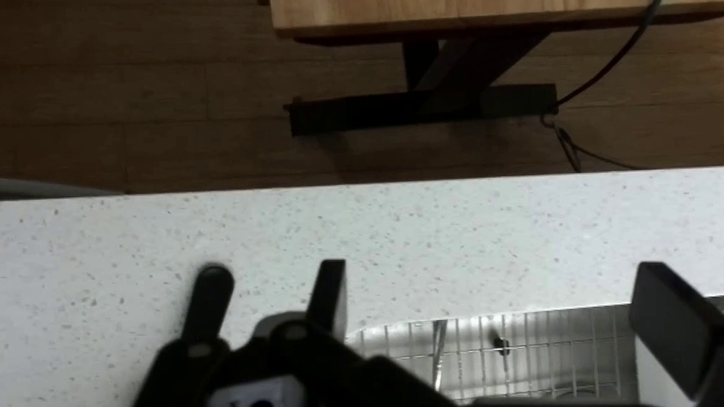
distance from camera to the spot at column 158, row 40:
1.27 m
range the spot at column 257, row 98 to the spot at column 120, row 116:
0.31 m
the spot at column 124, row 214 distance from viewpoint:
0.36 m
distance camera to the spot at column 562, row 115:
1.36 m
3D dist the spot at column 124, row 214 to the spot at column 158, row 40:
1.04 m
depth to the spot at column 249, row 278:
0.36 m
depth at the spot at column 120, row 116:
1.25 m
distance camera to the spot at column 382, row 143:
1.29 m
